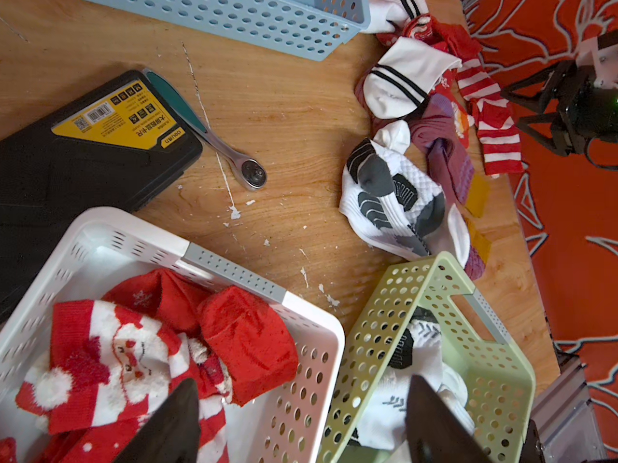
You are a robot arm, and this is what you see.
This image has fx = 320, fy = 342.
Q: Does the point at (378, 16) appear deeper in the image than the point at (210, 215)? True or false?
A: True
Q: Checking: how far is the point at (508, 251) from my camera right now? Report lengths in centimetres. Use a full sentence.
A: By my estimate, the point at (508, 251) is 57.7 centimeters from the camera.
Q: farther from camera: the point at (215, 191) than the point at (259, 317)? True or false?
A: True
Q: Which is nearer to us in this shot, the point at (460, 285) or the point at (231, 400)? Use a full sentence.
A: Of the point at (460, 285) and the point at (231, 400), the one in front from the camera's view is the point at (231, 400).
